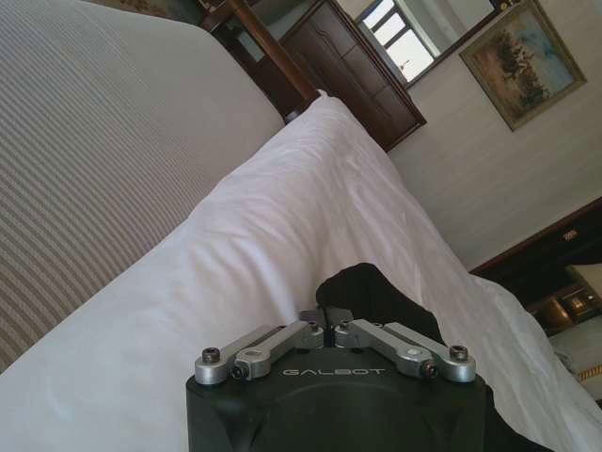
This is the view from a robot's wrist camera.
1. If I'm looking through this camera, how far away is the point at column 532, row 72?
I'd say 2.929 m.
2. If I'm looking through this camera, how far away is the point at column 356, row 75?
I'd say 2.692 m.
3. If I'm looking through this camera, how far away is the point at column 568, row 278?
I'd say 3.314 m.
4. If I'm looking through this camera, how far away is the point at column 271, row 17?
I'd say 2.803 m.
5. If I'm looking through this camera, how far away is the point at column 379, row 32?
I'd say 2.955 m.
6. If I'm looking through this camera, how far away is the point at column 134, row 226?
I'd say 0.473 m.
